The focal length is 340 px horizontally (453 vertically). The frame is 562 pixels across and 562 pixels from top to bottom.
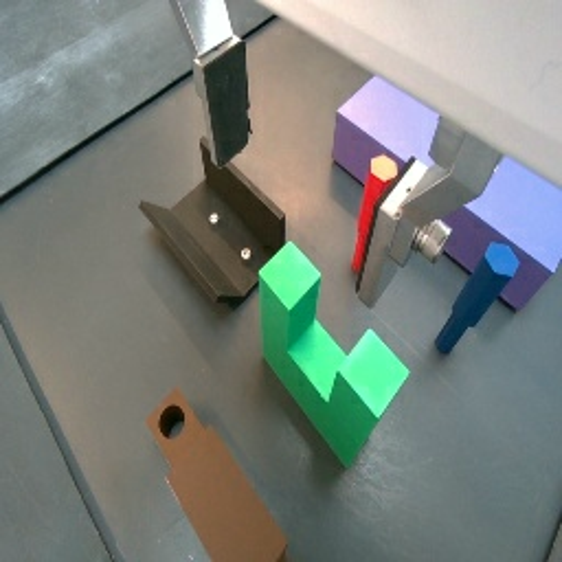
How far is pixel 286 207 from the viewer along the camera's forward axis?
38.5cm

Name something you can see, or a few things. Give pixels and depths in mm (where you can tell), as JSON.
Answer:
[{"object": "blue peg", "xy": [473, 297], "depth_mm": 250}, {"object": "dark fixture", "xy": [214, 231], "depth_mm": 364}, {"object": "red peg", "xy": [367, 205]}]

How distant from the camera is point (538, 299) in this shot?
0.333 meters

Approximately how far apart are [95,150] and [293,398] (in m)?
0.341

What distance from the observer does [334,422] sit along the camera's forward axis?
242 millimetres

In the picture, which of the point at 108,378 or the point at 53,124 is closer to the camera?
the point at 108,378

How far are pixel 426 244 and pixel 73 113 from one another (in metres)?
0.457

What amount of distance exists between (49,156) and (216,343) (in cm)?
28.4

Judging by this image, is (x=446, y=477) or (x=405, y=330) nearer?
(x=446, y=477)

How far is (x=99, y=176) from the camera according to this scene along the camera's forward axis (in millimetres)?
409

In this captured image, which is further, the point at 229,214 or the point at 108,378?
the point at 229,214

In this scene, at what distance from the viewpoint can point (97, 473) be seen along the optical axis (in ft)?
0.882

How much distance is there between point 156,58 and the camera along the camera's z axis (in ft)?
1.529

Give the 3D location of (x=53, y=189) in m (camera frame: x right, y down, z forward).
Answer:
(-0.261, -0.080, 0.400)

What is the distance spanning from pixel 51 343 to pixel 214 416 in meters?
0.165

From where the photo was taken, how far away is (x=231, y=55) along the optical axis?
0.406ft

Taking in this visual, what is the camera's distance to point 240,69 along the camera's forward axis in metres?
0.129

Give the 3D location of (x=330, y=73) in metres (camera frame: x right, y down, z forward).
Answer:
(0.080, -0.225, 0.493)
